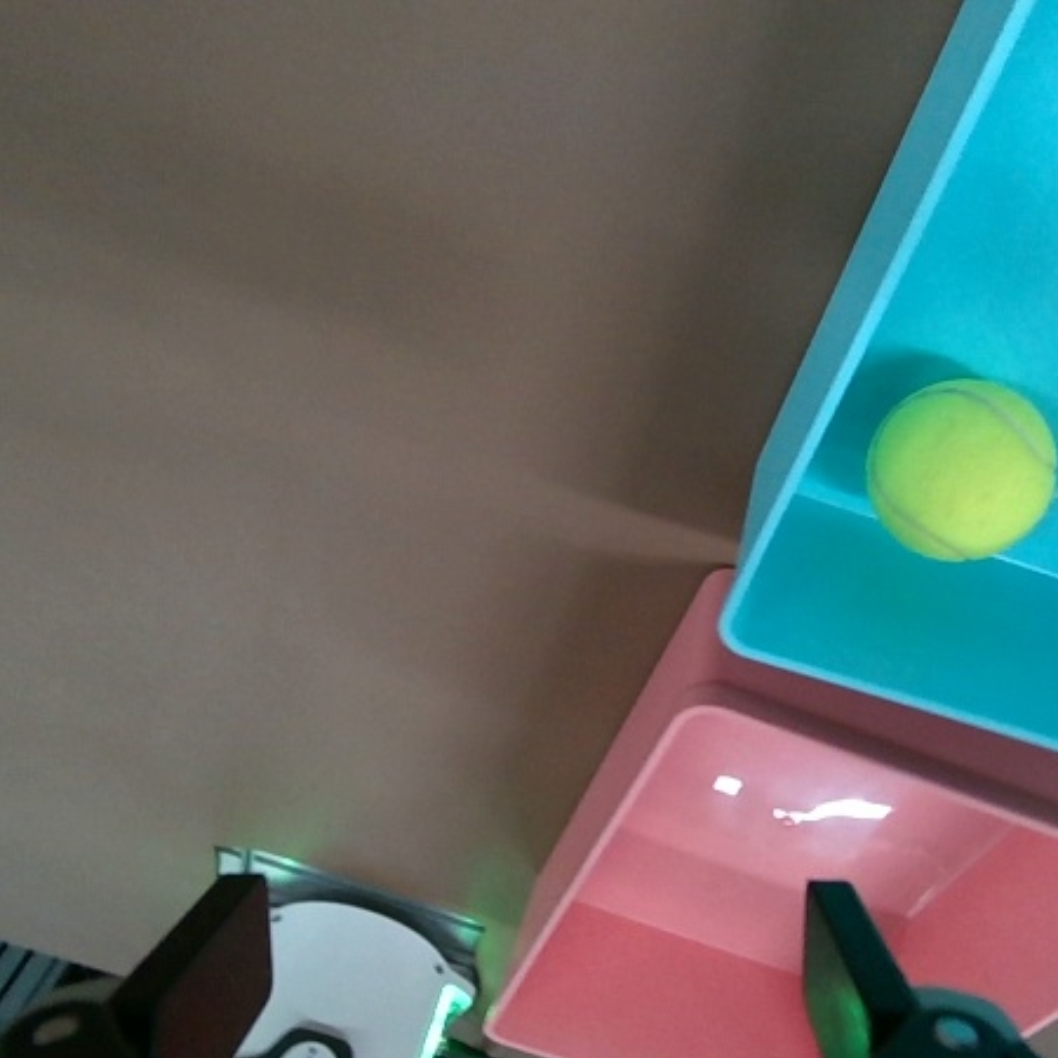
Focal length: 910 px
[request] If you stood in front of the camera looking at it, would the yellow-green tennis ball be on your right?
(a) no (b) yes
[reply] a
[request] If the yellow-green tennis ball swapped spots with whatever lies at the centre of the frame, would the yellow-green tennis ball head left or right?
(a) left (b) right
[reply] a
[request] If this image were split down the middle into two tiles, which tile would hold the part of the pink bin near x=1019, y=871, right or left?
(a) right (b) left
[reply] a
